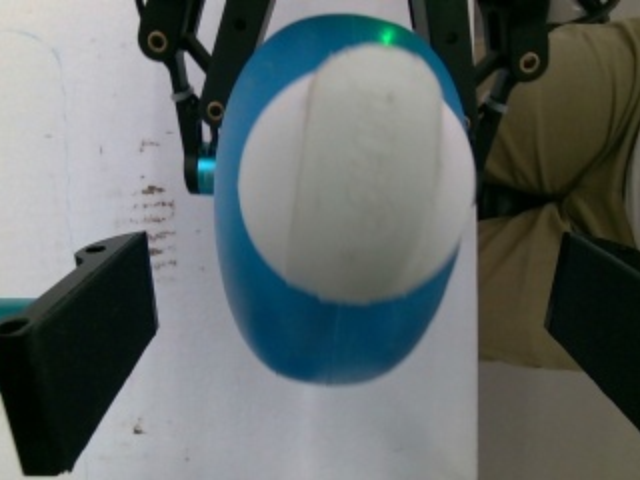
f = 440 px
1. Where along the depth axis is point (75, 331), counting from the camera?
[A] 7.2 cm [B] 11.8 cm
[A]
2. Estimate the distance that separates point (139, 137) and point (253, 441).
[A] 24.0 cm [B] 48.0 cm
[A]
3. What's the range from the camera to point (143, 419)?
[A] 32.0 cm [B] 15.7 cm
[A]
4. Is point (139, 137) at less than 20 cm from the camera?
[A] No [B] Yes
[A]
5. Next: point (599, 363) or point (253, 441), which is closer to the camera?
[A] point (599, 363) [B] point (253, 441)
[A]
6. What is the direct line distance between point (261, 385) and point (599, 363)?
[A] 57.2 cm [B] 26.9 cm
[B]
